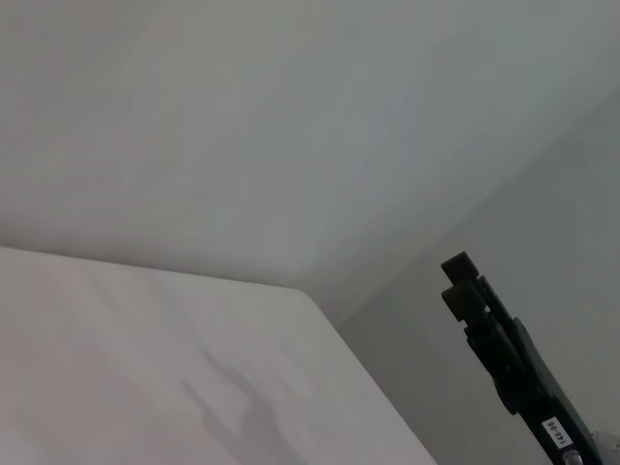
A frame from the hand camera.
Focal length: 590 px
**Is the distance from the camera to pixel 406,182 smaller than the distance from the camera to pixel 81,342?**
Nope

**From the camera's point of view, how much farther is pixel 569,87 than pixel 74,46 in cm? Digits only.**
48.2

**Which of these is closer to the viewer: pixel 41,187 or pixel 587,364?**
pixel 41,187

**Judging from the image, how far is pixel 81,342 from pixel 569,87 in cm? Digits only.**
70.7

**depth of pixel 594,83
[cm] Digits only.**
83.9

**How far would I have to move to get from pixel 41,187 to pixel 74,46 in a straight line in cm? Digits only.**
10.8

